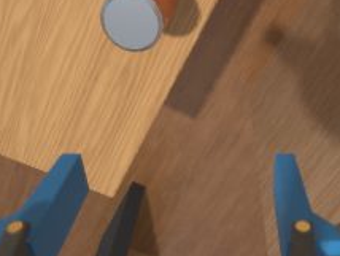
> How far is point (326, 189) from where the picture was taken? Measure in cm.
59.6
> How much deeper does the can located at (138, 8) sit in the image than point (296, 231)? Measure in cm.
22.7
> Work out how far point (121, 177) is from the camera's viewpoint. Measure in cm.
60.8
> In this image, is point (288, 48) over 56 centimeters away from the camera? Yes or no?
yes
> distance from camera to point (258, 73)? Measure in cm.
123.3
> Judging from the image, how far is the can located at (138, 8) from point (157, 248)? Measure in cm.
144.3
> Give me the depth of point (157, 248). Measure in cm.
166.2
